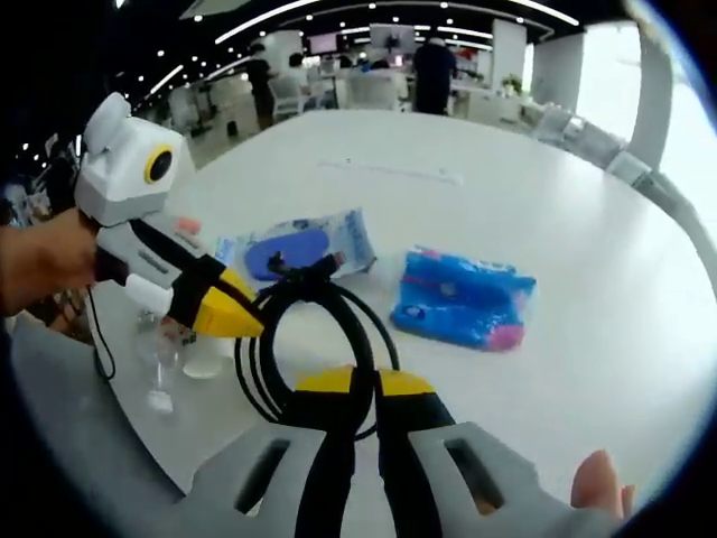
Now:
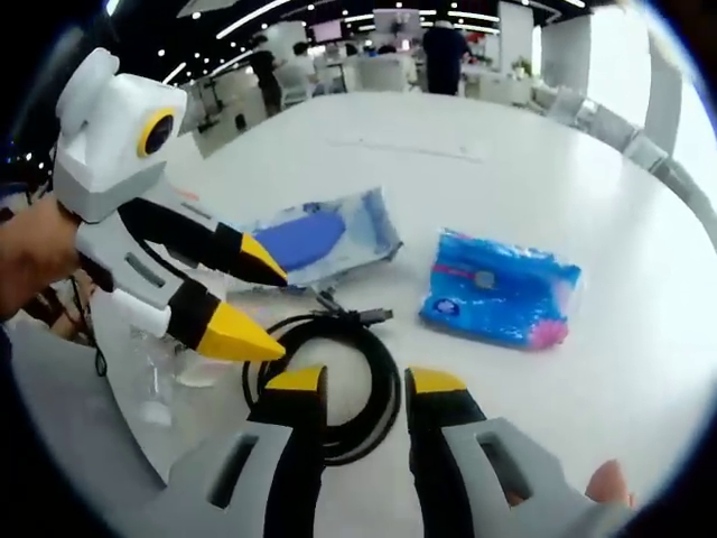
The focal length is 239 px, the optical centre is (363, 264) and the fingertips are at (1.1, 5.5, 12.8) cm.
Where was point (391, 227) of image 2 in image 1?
[369, 244]
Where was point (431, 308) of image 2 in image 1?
[400, 313]
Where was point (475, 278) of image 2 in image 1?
[440, 288]
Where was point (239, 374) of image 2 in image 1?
[234, 364]
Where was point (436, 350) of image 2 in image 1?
[403, 347]
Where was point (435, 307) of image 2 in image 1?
[403, 312]
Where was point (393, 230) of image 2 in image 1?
[370, 246]
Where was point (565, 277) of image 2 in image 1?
[522, 287]
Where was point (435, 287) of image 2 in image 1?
[403, 295]
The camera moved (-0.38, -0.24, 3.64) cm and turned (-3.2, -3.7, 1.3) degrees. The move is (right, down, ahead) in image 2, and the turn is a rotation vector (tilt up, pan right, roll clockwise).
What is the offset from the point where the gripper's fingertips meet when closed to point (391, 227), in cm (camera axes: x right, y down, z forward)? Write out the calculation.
Same point in image 1: (369, 244)
Lens distortion: small
With the camera's turn undone = (369, 244) rotated by (3.2, 3.7, -1.3) degrees = (384, 230)
Disparity in x = 384 − 391 = -7 px, too small to triangulate
Depth by eye ≈ 20.2 cm
Right of the camera = (x − centre x) × depth / focal length = (391 − 363) × 20.2 / 239 = 2.4 cm
Down from the camera = (y − centre y) × depth / focal length = (227 − 264) × 20.2 / 239 = -3.1 cm
Offset = (right, down, depth) − fingertips = (2.4, -3.1, 20.2) − (1.1, 5.5, 12.8) = (1.3, -8.6, 7.4) cm
Between the fingers? no
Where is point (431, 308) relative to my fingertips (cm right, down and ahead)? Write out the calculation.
Same point in image 1: (400, 313)
Lens distortion: too large to triangulate
Depth by eye ≈ 17.4 cm
Right of the camera ≈ 5.2 cm
Down from the camera ≈ 3.3 cm
Offset = (right, down, depth) − fingertips = (5.2, 3.3, 17.4) − (1.1, 5.5, 12.8) = (4.1, -2.2, 4.6) cm
Between the fingers? no
